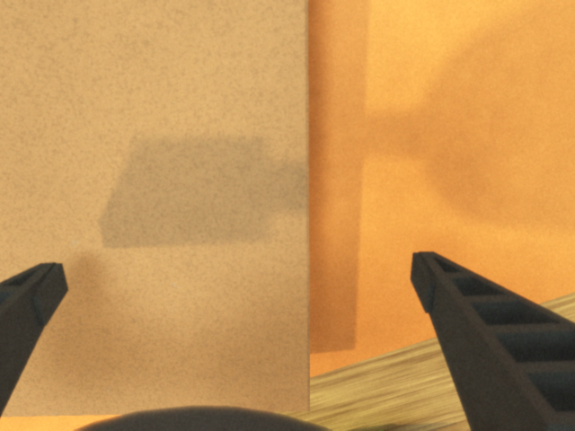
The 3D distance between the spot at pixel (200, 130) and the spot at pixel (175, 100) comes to 10 mm.
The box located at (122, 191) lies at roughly 143 mm from the camera.
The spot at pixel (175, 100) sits 132 mm from the camera.
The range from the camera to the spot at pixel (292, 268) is 153 mm.
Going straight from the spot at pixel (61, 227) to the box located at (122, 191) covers 22 mm.
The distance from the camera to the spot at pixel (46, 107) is 133 mm.
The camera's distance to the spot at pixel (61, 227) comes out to 148 mm.
